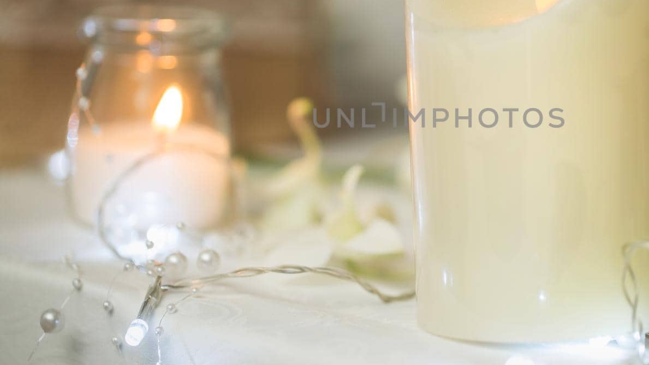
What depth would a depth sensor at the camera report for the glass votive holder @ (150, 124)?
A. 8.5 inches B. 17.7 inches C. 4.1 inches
B
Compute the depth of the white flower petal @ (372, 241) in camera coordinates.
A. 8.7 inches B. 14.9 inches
B
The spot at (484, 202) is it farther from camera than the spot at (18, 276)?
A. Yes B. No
B
